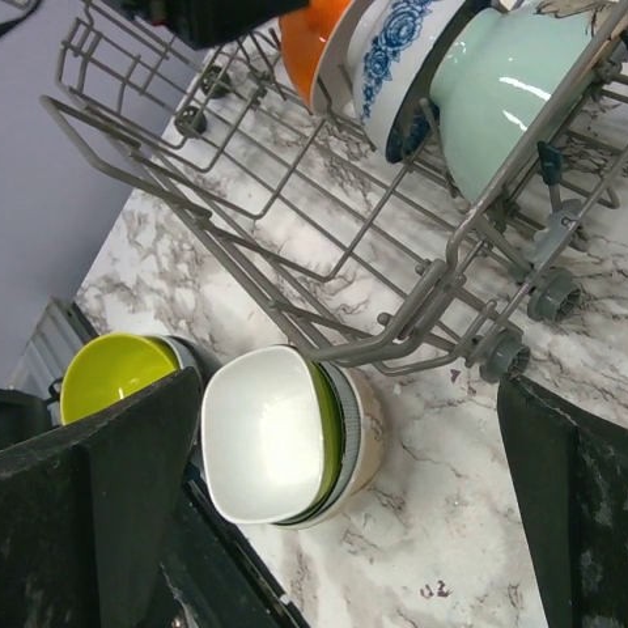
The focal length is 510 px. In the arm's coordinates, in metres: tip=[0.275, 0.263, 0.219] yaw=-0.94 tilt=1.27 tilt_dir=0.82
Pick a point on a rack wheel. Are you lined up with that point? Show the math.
Rack wheel: pixel (554, 300)
Going straight down, the gripper lands at: (539, 444)
Offset right in the image ≈ 0.027 m
Offset up in the image ≈ 0.077 m
Image right, in the arm's axes = (cos(yaw), sin(yaw)) = (cos(-0.94), sin(-0.94)) = (0.590, -0.808)
Image up, in the arm's axes = (-sin(yaw), cos(yaw)) = (0.808, 0.590)
Move = offset right × image right + offset up × image up = 0.027 × (0.590, -0.808) + 0.077 × (0.808, 0.590) = (0.078, 0.024) m
Target = tip + move = (0.275, 0.263) + (0.078, 0.024) = (0.353, 0.287) m
Distance to move = √(0.078² + 0.024²) = 0.082 m
Lined up (within 0.02 m)? 0.082 ≥ 0.02, so no
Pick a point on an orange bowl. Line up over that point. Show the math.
Orange bowl: pixel (306, 29)
Going straight down, the gripper lands at: (539, 444)
Offset right in the image ≈ -0.078 m
Offset up in the image ≈ 0.258 m
Image right, in the arm's axes = (cos(yaw), sin(yaw)) = (cos(-0.94), sin(-0.94)) = (0.590, -0.808)
Image up, in the arm's axes = (-sin(yaw), cos(yaw)) = (0.808, 0.590)
Move = offset right × image right + offset up × image up = -0.078 × (0.590, -0.808) + 0.258 × (0.808, 0.590) = (0.162, 0.215) m
Target = tip + move = (0.275, 0.263) + (0.162, 0.215) = (0.437, 0.478) m
Distance to move = √(0.162² + 0.215²) = 0.269 m
Lined up to begin with (within 0.02 m)? 0.269 ≥ 0.02, so no
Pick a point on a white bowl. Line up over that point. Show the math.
White bowl: pixel (263, 454)
Going straight down, the gripper lands at: (539, 444)
Offset right in the image ≈ -0.171 m
Offset up in the image ≈ 0.001 m
Image right, in the arm's axes = (cos(yaw), sin(yaw)) = (cos(-0.94), sin(-0.94)) = (0.590, -0.808)
Image up, in the arm's axes = (-sin(yaw), cos(yaw)) = (0.808, 0.590)
Move = offset right × image right + offset up × image up = -0.171 × (0.590, -0.808) + 0.001 × (0.808, 0.590) = (-0.100, 0.139) m
Target = tip + move = (0.275, 0.263) + (-0.100, 0.139) = (0.175, 0.402) m
Distance to move = √((-0.100)² + 0.139²) = 0.171 m
Lined up to begin with (within 0.02 m)? 0.171 ≥ 0.02, so no
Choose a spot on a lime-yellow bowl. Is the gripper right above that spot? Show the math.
Lime-yellow bowl: pixel (115, 365)
Going straight down, the gripper lands at: (539, 444)
Offset right in the image ≈ -0.311 m
Offset up in the image ≈ 0.078 m
Image right, in the arm's axes = (cos(yaw), sin(yaw)) = (cos(-0.94), sin(-0.94)) = (0.590, -0.808)
Image up, in the arm's axes = (-sin(yaw), cos(yaw)) = (0.808, 0.590)
Move = offset right × image right + offset up × image up = -0.311 × (0.590, -0.808) + 0.078 × (0.808, 0.590) = (-0.120, 0.297) m
Target = tip + move = (0.275, 0.263) + (-0.120, 0.297) = (0.155, 0.560) m
Distance to move = √((-0.120)² + 0.297²) = 0.320 m
Lined up (within 0.02 m)? 0.320 ≥ 0.02, so no
